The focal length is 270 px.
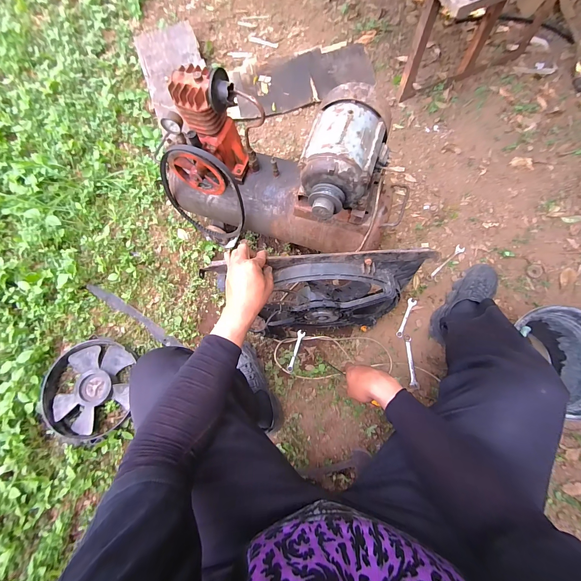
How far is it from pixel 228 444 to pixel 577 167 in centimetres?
145.3

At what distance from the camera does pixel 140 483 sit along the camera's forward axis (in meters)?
0.285

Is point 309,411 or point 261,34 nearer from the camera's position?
point 309,411

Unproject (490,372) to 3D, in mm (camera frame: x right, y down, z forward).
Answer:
(336, 137, 453)

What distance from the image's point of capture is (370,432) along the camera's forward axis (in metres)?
0.804

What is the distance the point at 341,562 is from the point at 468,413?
0.927 ft

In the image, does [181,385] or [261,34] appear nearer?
[181,385]

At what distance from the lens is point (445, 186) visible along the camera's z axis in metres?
1.054

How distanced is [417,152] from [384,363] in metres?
0.843

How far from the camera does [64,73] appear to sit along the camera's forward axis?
1.232m

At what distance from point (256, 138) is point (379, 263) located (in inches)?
35.79

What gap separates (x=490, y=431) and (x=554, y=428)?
8.1 centimetres

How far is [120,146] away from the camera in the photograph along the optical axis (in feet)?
3.783

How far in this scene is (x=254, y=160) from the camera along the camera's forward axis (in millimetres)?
739

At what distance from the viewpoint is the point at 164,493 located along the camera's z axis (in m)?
0.282

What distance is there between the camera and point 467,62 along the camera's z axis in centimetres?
106.4

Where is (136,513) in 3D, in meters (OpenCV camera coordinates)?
(-0.148, 0.215, 0.260)

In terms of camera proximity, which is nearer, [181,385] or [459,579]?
[459,579]

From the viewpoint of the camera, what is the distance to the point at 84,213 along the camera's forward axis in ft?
3.426

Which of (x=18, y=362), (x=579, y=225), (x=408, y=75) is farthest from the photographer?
(x=408, y=75)

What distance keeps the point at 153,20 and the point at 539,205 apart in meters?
1.939

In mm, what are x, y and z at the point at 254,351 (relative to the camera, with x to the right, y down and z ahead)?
(-119, 200, 888)

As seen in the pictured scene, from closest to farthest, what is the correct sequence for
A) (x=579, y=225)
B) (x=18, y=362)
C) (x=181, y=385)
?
(x=181, y=385) → (x=18, y=362) → (x=579, y=225)
